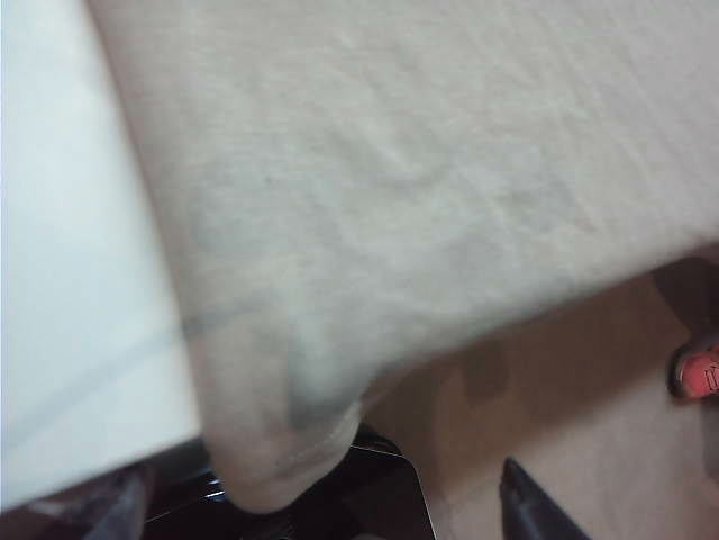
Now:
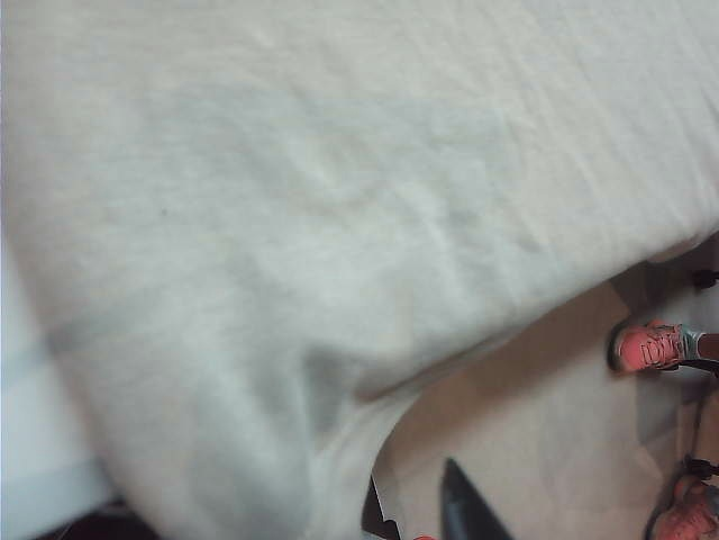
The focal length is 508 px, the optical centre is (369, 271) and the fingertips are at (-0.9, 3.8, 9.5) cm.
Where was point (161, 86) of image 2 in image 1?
[267, 76]
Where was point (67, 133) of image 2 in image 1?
[197, 111]
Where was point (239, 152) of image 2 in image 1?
[328, 133]
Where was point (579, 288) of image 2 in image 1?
[634, 269]
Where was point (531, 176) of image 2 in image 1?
[585, 162]
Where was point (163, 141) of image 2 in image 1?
[269, 121]
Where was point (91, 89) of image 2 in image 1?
[215, 77]
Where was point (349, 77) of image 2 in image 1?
[418, 72]
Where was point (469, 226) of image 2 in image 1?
[527, 206]
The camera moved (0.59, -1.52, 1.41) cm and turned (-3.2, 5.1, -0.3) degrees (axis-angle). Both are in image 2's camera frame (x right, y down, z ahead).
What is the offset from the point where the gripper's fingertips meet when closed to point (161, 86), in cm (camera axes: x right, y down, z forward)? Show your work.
Match in image 1: (267, 76)
Lens distortion: small
With the camera's turn undone = (267, 76) rotated by (3.2, -5.1, 0.3) degrees = (217, 37)
Shift in x = 217 - 161 = 56 px
Pixels from centre = 217 - 369 = -152 px
Depth = (focal length * move right - pixels from centre * move ahead) / shift = (508 * 0.59 - (-152) * 1.41) / 56 = (299.72 - (-214.32)) / 56 = 514.04 / 56 = 9.2 cm
Right of the camera = (x - centre x) * depth / focal length = (161 - 369) * 9.2 / 508 = -3.8 cm
Down from the camera = (y - centre y) * depth / focal length = (86 - 271) * 9.2 / 508 = -3.4 cm
Offset = (right, down, depth) - fingertips = (-3.8, -3.4, 9.2) - (-0.9, 3.8, 9.5) = (-2.9, -7.2, -0.3) cm
Would closing now pinch that exact spot? no
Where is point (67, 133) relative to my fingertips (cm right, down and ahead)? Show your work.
Match in image 1: (197, 111)
Lens distortion: small
With the camera's turn undone = (197, 111) rotated by (3.2, -5.1, 0.3) degrees = (142, 72)
Shift in x = 142 - 67 = 75 px
Pixels from centre = 142 - 369 = -227 px
Depth = (focal length * move right - pixels from centre * move ahead) / shift = (508 * 0.59 - (-227) * 1.41) / 75 = (299.72 - (-320.07)) / 75 = 619.79 / 75 = 8.3 cm
Right of the camera = (x - centre x) * depth / focal length = (67 - 369) * 8.3 / 508 = -4.9 cm
Down from the camera = (y - centre y) * depth / focal length = (133 - 271) * 8.3 / 508 = -2.3 cm
Offset = (right, down, depth) - fingertips = (-4.9, -2.3, 8.3) - (-0.9, 3.8, 9.5) = (-4.0, -6.1, -1.2) cm
Would closing now pinch that exact spot? no
